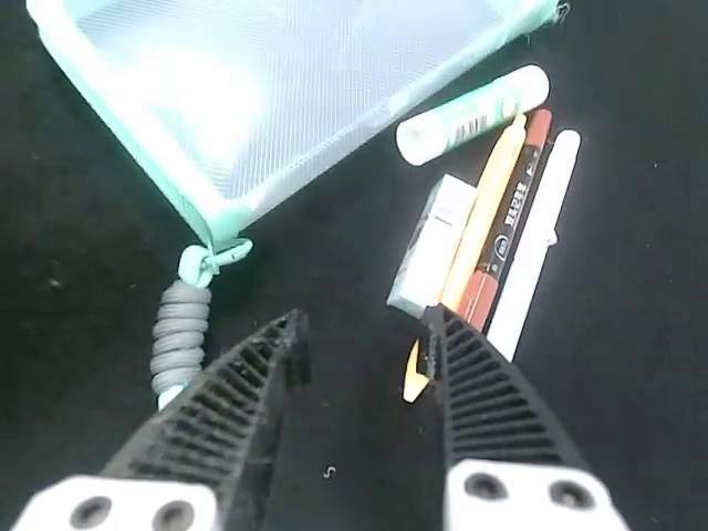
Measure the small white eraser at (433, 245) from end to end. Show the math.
Actual size ≈ 5.9 cm
Edge pixels: (406, 312), (461, 180)
Size in the image = √((461 − 406)² + (312 − 180)²) = 143 px
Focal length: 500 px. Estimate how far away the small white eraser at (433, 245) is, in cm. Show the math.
Depth = focal length × actual size ÷ size in the image = 500 × 5.9 ÷ 143 = 20.6 cm
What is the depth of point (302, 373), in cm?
13.0
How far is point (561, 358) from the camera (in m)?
0.208
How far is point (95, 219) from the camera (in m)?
0.178
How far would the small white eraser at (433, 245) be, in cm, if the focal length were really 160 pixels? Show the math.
Depth = focal length × actual size ÷ size in the image = 160 × 5.9 ÷ 143 = 6.6 cm
